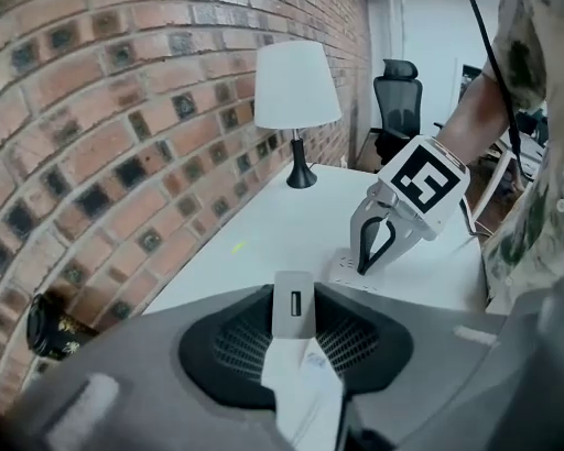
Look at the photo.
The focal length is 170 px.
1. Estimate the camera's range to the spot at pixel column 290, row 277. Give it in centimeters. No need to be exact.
approximately 11 cm
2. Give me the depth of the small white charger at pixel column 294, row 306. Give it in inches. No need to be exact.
approximately 4 in
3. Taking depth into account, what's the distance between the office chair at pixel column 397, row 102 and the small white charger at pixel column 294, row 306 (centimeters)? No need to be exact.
approximately 153 cm
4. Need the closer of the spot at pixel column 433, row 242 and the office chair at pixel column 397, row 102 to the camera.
the spot at pixel column 433, row 242
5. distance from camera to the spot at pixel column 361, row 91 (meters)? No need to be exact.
approximately 1.30 m
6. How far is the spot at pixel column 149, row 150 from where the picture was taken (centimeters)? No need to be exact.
approximately 22 cm
